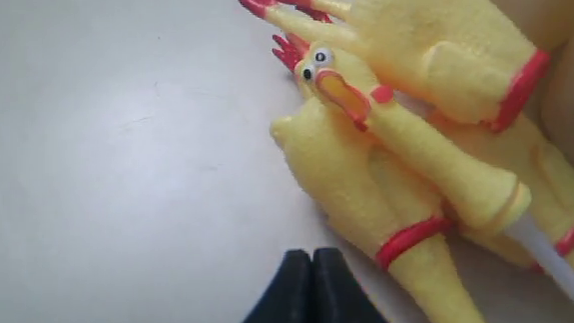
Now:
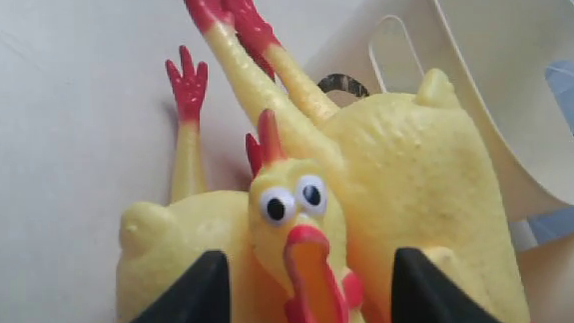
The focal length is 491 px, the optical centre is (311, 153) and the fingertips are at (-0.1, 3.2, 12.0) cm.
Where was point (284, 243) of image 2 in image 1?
[316, 85]
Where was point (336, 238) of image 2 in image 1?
[358, 73]
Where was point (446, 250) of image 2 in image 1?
[442, 42]
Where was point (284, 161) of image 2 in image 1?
[308, 51]
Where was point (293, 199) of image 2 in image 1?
[313, 64]
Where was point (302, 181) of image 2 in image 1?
[315, 54]
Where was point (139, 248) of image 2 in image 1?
[282, 140]
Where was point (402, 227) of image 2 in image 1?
[404, 46]
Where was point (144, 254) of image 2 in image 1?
[285, 142]
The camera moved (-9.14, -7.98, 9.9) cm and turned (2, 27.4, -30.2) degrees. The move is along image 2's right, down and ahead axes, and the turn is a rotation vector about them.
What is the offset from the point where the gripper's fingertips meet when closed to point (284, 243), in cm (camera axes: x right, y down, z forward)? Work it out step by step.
Match in image 1: (316, 85)
Lens distortion: small
With the camera's turn undone = (316, 85) rotated by (-2, -27.4, 30.2) degrees = (110, 44)
Shift in y = 44 - 243 = -199 px
Pixels from centre = 44 - 153 = -109 px
Depth = (focal length · move down - pixels from centre · move ahead) / shift = (491 · (-7.98) - (-109) · 9.9) / (-199) = (-3918.18 - (-1079.1)) / (-199) = -2839.08 / (-199) = 14.3 cm
Right of the camera = (x - centre x) · depth / focal length = (284 - 311) · 14.3 / 491 = -0.8 cm
Down from the camera = (y - centre y) · depth / focal length = (243 - 153) · 14.3 / 491 = 2.6 cm
From the fingertips = (right, down, depth) - fingertips = (-0.8, 2.6, 14.3) - (-0.1, 3.2, 12.0) = (-0.7, -0.6, 2.3) cm
Between the fingers? no
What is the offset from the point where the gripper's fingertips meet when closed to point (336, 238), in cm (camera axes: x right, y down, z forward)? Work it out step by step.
Match in image 1: (358, 73)
Lens distortion: small
With the camera's turn undone = (358, 73) rotated by (-2, -27.4, 30.2) degrees = (158, 59)
Shift in y = 59 - 238 = -179 px
Pixels from centre = 59 - 153 = -94 px
Depth = (focal length · move down - pixels from centre · move ahead) / shift = (491 · (-7.98) - (-94) · 9.9) / (-179) = (-3918.18 - (-930.6)) / (-179) = -2987.58 / (-179) = 16.7 cm
Right of the camera = (x - centre x) · depth / focal length = (336 - 311) · 16.7 / 491 = 0.9 cm
Down from the camera = (y - centre y) · depth / focal length = (238 - 153) · 16.7 / 491 = 2.9 cm
From the fingertips = (right, down, depth) - fingertips = (0.9, 2.9, 16.7) - (-0.1, 3.2, 12.0) = (1.0, -0.3, 4.7) cm
Between the fingers? no
